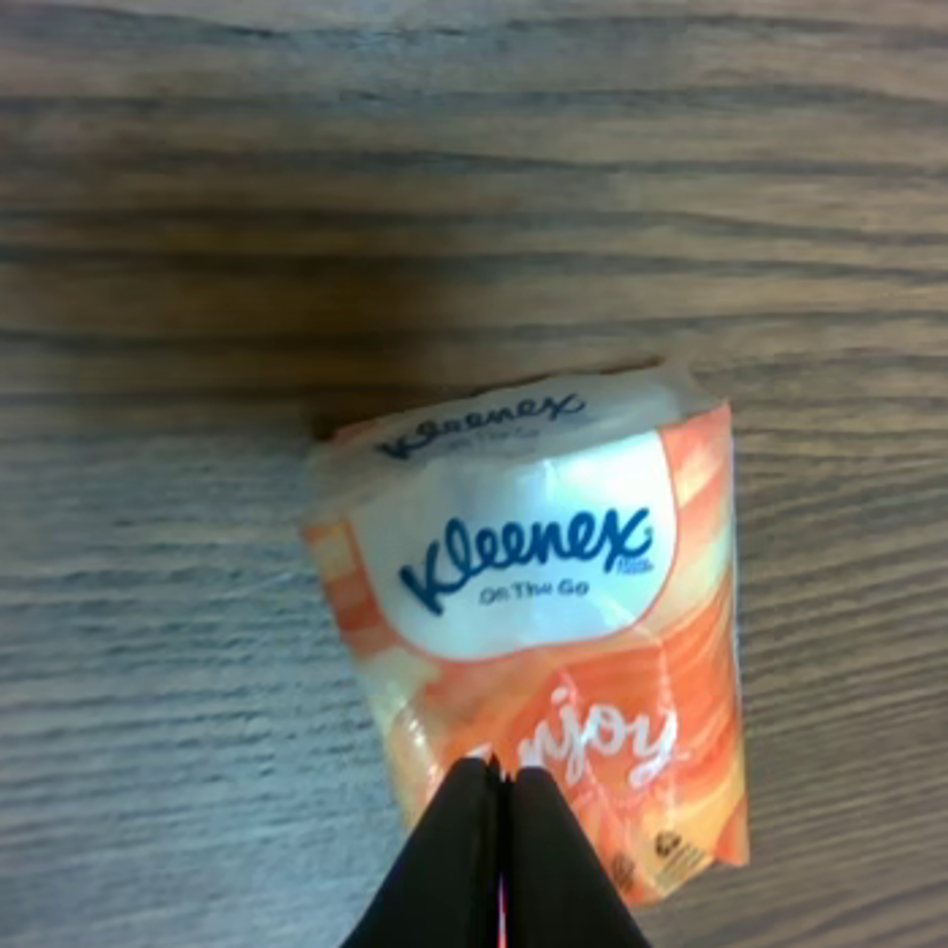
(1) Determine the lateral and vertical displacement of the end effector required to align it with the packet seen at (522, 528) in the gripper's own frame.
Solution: 0.1 inches right, 1.1 inches up.
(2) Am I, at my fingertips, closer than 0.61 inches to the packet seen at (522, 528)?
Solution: No.
